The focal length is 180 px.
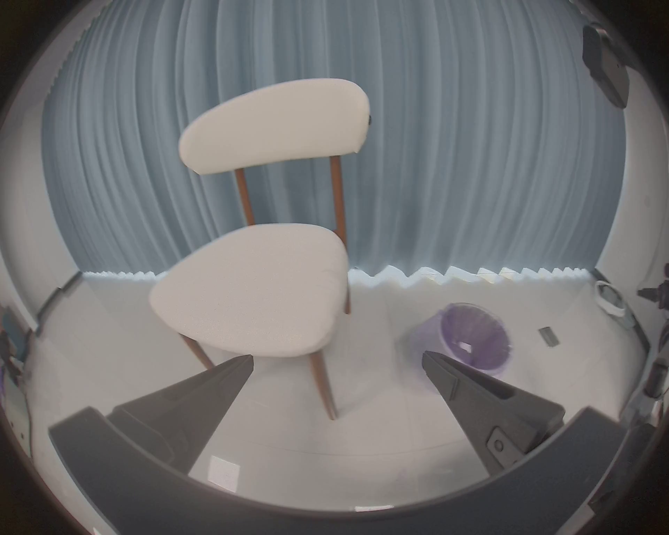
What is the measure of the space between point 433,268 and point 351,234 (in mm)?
498

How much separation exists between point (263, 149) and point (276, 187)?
0.31 meters

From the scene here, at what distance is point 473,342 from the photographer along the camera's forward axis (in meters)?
0.45

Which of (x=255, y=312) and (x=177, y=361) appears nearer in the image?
(x=255, y=312)

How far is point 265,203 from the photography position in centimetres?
69.8

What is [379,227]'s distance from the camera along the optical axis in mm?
736

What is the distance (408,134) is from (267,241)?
26.39 inches

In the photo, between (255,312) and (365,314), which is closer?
(255,312)

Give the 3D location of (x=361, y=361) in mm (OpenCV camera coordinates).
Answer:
(97, 327, 586)

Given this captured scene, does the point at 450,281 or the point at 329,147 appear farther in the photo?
the point at 450,281

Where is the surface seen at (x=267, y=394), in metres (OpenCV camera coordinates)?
(-0.217, 0.410, 0.496)

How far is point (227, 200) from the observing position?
0.66 m

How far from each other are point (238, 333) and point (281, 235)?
270 millimetres

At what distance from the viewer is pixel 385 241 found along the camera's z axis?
2.679ft

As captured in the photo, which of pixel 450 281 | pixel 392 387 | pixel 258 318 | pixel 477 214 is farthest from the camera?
pixel 450 281

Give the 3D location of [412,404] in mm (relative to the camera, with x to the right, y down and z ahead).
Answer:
(241, 420, 450)

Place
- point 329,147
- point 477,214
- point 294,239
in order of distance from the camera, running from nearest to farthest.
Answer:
1. point 329,147
2. point 294,239
3. point 477,214

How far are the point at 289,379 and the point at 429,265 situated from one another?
0.86 metres

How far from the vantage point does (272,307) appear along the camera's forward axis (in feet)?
0.79

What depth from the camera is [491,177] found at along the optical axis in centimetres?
60.2

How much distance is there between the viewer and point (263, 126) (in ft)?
1.03

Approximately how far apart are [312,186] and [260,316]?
60.6 centimetres

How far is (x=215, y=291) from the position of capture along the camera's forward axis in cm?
27.4
